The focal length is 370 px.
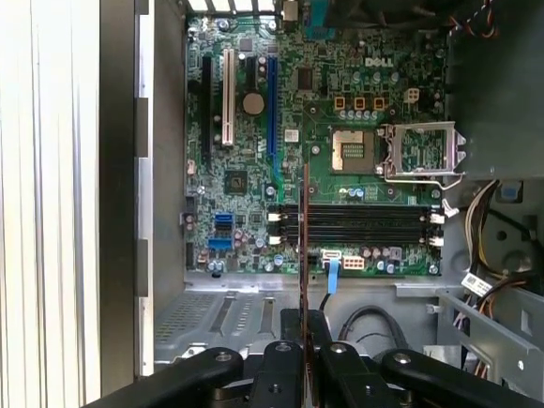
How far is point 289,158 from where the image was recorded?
1.155ft

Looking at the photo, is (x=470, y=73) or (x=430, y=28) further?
(x=470, y=73)

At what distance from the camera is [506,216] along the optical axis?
1.178 ft

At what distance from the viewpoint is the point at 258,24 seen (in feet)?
1.14

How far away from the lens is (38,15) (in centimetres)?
36.5

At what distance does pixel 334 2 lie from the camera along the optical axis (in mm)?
262

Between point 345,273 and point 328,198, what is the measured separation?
73 millimetres

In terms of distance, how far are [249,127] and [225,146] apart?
0.03 m

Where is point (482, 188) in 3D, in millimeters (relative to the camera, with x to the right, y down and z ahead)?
(196, -15, 340)

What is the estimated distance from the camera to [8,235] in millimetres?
377

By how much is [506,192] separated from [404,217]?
0.11 metres

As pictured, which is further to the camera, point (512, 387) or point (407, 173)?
point (407, 173)

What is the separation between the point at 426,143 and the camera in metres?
0.35

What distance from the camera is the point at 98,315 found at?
0.669 ft

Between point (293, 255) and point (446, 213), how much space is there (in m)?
0.15

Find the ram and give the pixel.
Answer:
(305, 240)

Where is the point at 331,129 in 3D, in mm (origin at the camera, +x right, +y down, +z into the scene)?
(56, -70, 349)

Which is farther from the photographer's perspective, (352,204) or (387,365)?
(352,204)
